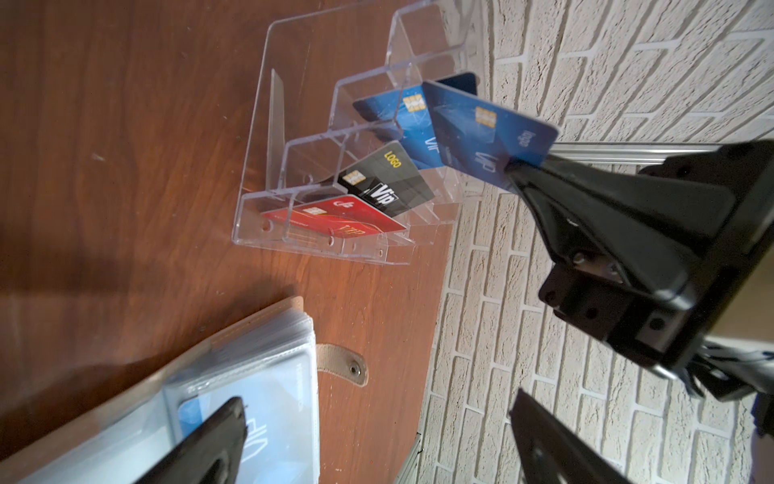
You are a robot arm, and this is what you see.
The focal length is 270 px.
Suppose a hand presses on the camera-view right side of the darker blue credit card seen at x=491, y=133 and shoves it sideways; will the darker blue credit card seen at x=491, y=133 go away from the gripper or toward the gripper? Toward the gripper
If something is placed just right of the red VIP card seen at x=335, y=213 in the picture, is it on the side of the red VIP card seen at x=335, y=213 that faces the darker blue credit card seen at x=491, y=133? Yes
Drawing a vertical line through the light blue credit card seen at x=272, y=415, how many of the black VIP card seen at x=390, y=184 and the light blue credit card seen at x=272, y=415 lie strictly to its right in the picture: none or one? One
